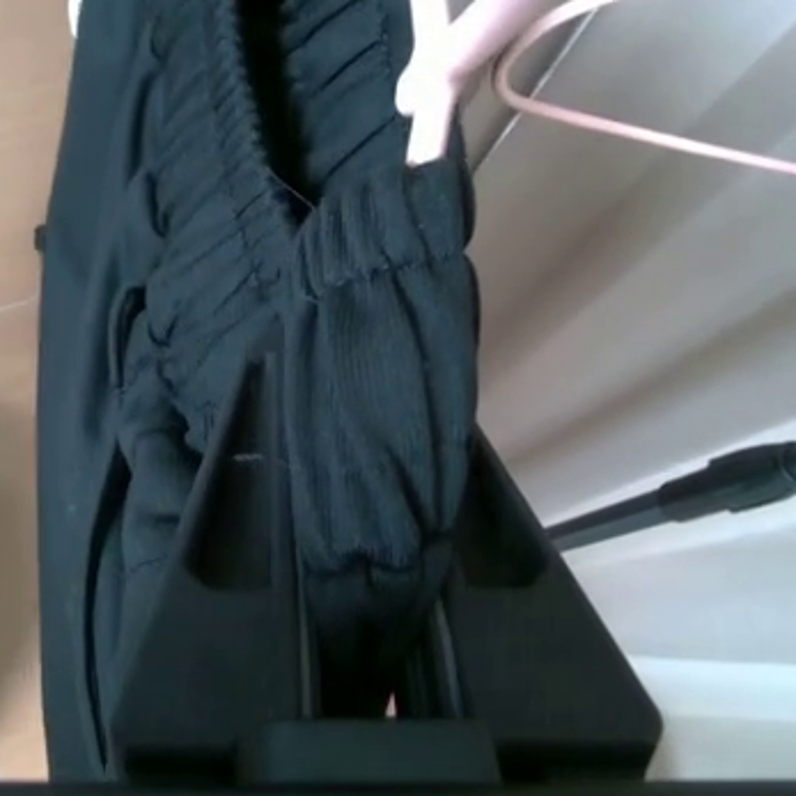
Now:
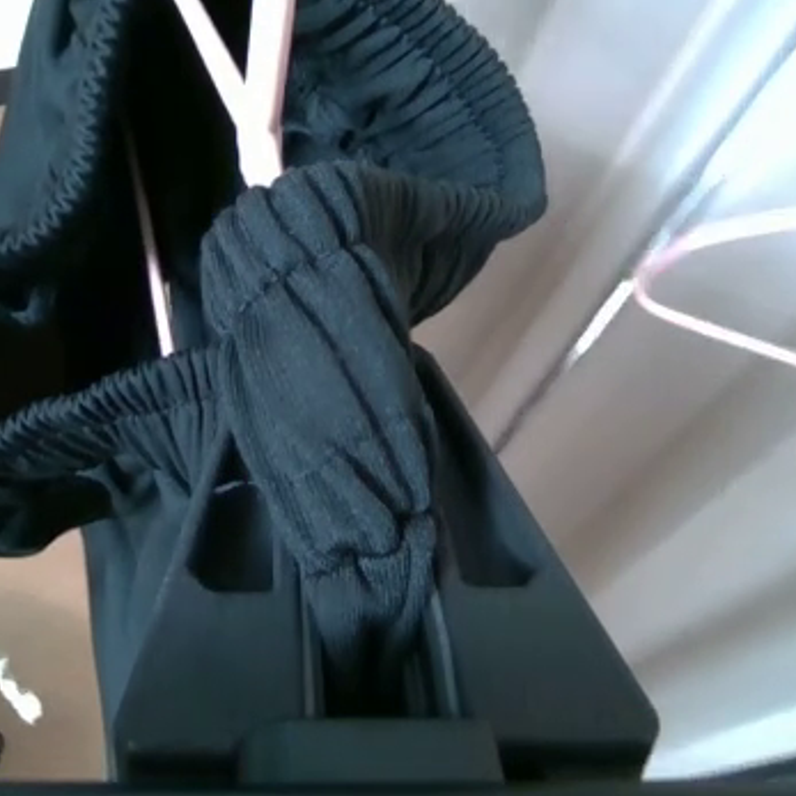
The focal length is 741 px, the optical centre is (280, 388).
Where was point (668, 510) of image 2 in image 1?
[574, 296]
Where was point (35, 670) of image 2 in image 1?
out of view
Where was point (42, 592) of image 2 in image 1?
out of view
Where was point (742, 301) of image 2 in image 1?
[664, 70]
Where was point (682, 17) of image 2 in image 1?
out of view
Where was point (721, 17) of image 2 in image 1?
out of view
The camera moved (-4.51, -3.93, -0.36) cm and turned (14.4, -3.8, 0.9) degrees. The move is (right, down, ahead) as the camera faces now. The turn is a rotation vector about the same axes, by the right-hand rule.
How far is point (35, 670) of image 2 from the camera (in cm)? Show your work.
Same point in image 1: out of view, so can't triangulate
Depth ≈ 107.8 cm
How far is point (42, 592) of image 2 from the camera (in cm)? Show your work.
Same point in image 1: out of view, so can't triangulate
Depth ≈ 112.5 cm
